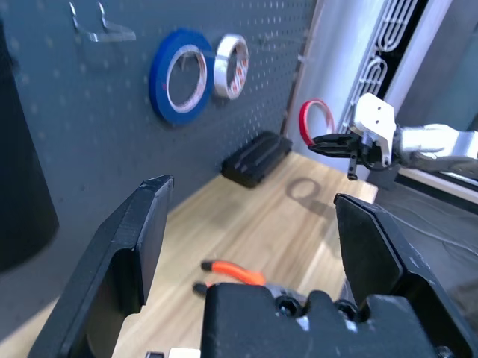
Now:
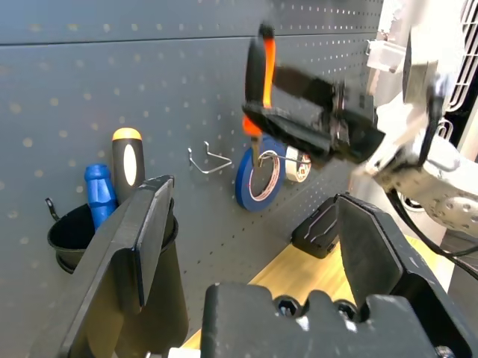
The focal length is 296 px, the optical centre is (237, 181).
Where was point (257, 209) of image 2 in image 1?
[178, 123]
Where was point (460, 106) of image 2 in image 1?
[396, 46]
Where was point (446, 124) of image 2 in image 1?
[381, 64]
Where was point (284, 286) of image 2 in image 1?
[209, 214]
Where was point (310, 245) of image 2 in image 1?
[241, 175]
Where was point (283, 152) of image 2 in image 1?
[211, 55]
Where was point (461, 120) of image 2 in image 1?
[396, 62]
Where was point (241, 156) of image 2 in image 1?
[156, 47]
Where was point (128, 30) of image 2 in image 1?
out of view
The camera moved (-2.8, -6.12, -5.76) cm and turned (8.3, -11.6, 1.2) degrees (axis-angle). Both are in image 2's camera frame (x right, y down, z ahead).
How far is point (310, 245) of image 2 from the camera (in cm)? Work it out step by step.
Match in image 1: (241, 175)
Lens distortion: small
Without the rotation = (241, 175) rotated by (-8.3, 11.6, -1.2) degrees = (303, 218)
Disparity in y = 218 - 245 = -27 px
Pixels from centre = 218 - 181 = 37 px
Depth = (focal length * move down - pixels from centre * move ahead) / disparity = (296 * (-6.12) - 37 * (-5.76)) / (-27) = (-1811.52 - (-213.12)) / (-27) = -1598.4 / (-27) = 59.2 cm
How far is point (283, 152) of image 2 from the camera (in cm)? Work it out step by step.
Match in image 1: (211, 55)
Lens distortion: small
Without the rotation = (211, 55) rotated by (-8.3, 11.6, -1.2) degrees = (269, 103)
Disparity in y = 103 - 152 = -49 px
Pixels from centre = 103 - 181 = -78 px
Depth = (focal length * move down - pixels from centre * move ahead) / disparity = (296 * (-6.12) - (-78) * (-5.76)) / (-49) = (-1811.52 - 449.28) / (-49) = -2260.8 / (-49) = 46.1 cm
